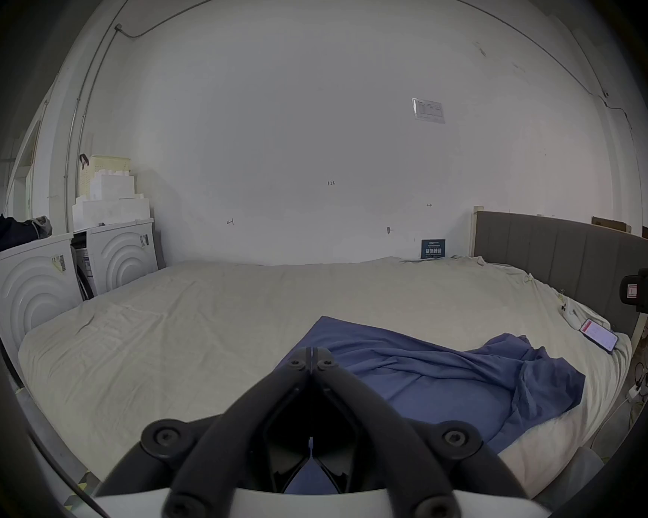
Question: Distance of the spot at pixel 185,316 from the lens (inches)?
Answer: 21.7 inches

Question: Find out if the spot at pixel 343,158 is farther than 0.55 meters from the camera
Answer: Yes

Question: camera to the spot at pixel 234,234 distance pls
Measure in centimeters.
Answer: 126.1 centimeters

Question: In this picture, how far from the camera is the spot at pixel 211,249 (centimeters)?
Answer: 128.5 centimeters

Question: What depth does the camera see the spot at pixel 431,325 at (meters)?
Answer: 0.502 meters

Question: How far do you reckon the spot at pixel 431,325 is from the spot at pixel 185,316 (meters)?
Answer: 0.723 meters

